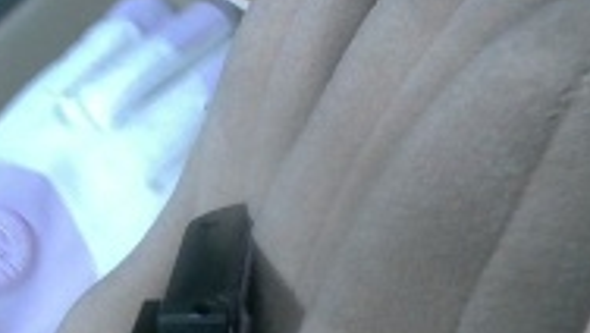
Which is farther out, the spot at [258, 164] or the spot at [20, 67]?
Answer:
spot at [20, 67]
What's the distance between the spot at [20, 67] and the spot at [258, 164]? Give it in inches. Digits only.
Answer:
9.8
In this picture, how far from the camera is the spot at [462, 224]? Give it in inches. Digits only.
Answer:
2.7
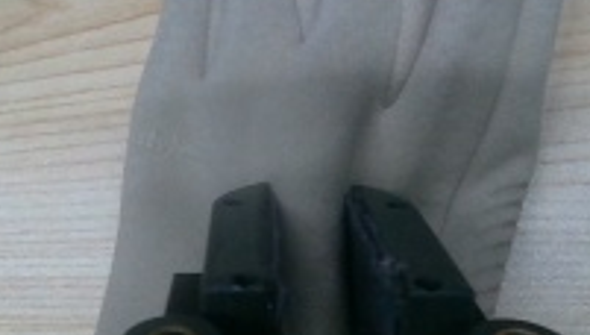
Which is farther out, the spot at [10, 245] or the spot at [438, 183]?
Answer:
spot at [10, 245]
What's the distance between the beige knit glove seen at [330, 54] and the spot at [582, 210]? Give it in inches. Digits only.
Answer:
2.1
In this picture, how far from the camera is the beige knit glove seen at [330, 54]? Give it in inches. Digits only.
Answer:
4.7
